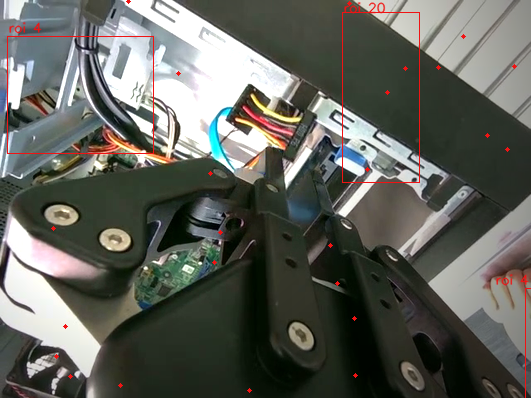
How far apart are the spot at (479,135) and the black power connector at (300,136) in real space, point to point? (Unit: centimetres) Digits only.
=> 8.5
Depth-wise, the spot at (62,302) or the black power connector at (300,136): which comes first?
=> spot at (62,302)
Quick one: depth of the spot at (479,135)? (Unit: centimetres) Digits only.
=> 15.2
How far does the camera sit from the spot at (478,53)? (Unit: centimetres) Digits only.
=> 29.4
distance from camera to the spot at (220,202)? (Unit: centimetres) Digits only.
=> 10.9
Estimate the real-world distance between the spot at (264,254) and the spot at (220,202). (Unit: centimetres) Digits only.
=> 3.3
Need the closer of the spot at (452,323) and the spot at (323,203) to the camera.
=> spot at (452,323)
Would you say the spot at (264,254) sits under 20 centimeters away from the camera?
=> Yes.
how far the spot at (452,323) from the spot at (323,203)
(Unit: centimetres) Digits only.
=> 6.2
